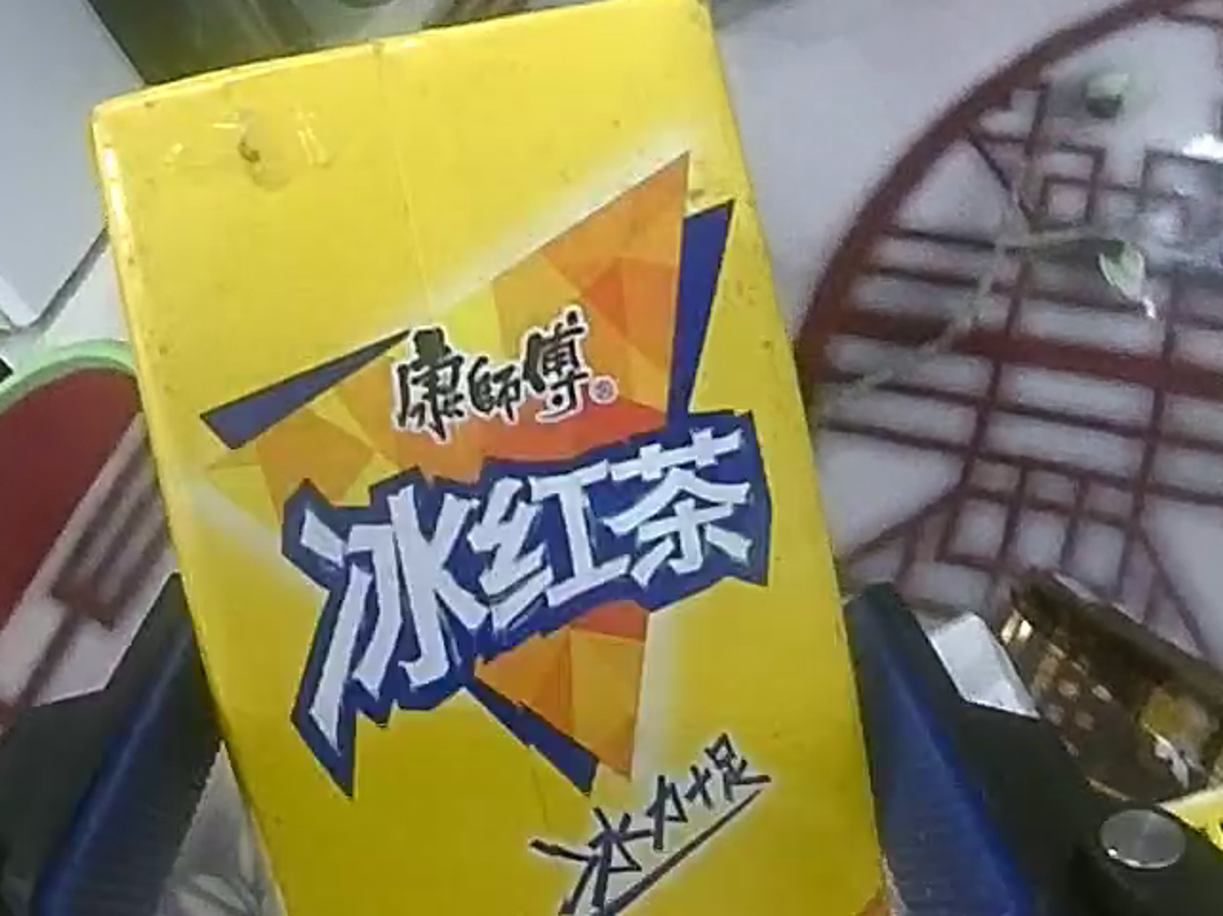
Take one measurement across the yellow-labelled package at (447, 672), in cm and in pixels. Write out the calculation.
Real span ≈ 5.7 cm
Edges: (221, 719), (837, 592)
Apparent span = √((837 - 221)² + (719 - 592)²) = 629 px
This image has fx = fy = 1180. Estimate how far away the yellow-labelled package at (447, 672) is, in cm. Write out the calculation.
Depth = focal length × real span / apparent span = 1180 × 5.7 / 629 = 10.7 cm
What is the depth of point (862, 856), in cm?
10.2
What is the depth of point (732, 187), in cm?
10.4
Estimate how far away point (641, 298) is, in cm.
10.3
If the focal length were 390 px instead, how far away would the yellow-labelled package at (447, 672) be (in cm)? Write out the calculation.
Depth = focal length × real span / apparent span = 390 × 5.7 / 629 = 3.5 cm
